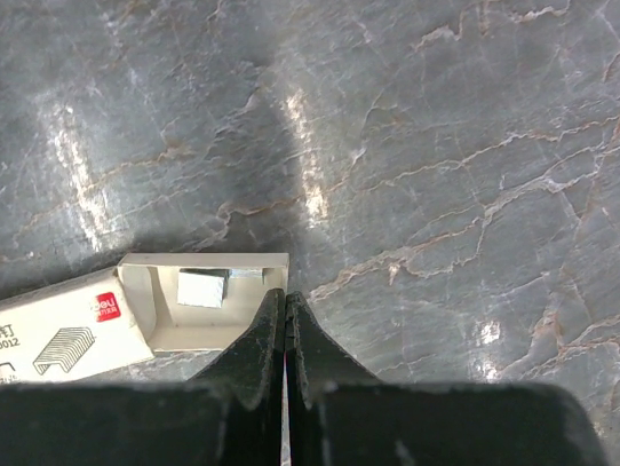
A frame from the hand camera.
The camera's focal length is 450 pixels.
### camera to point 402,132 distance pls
Roughly 149 mm

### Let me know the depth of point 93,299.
Roughly 133 mm

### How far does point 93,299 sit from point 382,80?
Roughly 112 mm

